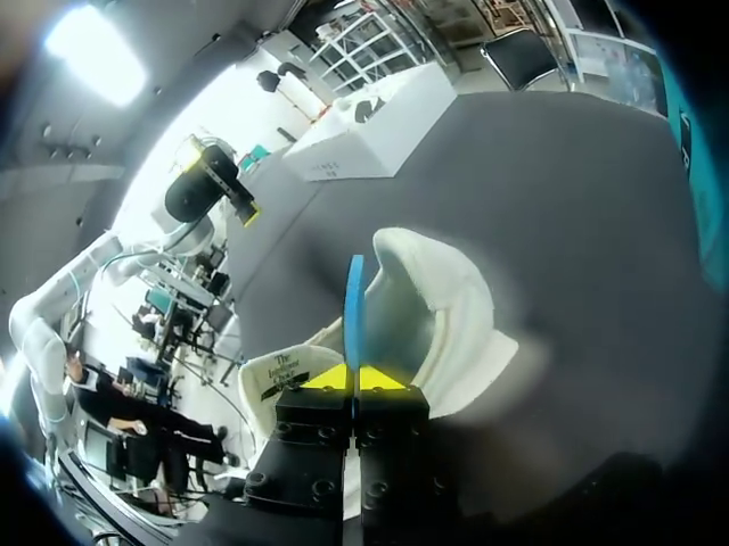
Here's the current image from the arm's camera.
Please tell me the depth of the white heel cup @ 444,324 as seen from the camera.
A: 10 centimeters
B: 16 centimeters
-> A
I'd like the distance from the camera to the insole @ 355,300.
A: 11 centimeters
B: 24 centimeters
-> A
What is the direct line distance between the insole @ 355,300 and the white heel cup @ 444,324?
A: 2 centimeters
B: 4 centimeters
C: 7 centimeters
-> B
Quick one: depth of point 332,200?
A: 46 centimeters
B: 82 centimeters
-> A
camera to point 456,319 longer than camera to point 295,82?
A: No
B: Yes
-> A
